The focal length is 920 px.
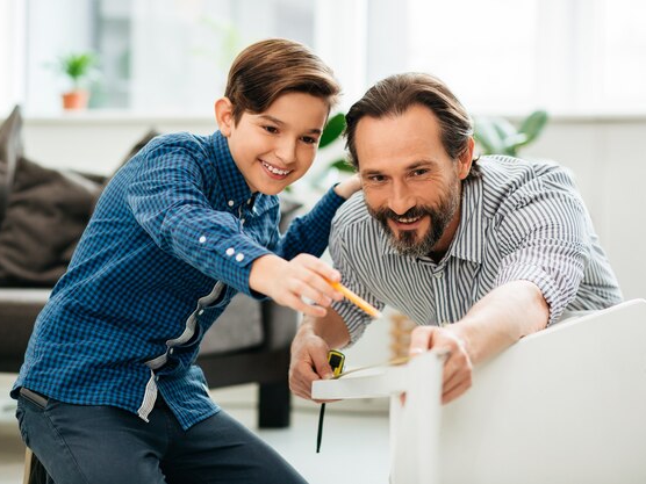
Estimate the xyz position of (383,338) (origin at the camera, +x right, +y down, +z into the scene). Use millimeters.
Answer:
(212, 335, 3186)

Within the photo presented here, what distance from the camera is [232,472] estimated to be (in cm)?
149

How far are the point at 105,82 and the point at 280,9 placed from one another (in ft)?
2.80

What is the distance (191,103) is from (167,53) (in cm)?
25

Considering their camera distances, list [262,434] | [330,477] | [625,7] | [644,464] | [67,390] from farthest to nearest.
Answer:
1. [625,7]
2. [262,434]
3. [330,477]
4. [67,390]
5. [644,464]

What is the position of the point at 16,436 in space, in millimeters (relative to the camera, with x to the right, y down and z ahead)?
(-923, 588, 2752)

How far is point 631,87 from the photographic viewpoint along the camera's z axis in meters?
3.32

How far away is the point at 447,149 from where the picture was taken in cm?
151

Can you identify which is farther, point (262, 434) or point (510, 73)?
point (510, 73)

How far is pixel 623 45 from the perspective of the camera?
10.9ft

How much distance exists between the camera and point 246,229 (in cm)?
149

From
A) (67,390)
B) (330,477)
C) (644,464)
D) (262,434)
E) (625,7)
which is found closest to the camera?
(644,464)

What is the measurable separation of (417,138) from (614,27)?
2136 mm

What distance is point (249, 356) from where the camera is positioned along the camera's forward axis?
2.67 metres

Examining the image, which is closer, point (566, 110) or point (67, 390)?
point (67, 390)

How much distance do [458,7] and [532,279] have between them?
8.03ft

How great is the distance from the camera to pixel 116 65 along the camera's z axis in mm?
4019

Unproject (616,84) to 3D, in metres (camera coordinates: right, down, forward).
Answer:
(1.06, -0.57, 3.33)

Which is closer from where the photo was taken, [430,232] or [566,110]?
[430,232]

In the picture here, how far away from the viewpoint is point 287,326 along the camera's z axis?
2753 millimetres

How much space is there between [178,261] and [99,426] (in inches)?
10.4

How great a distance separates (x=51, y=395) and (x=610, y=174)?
2229 mm

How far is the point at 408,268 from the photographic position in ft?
5.31
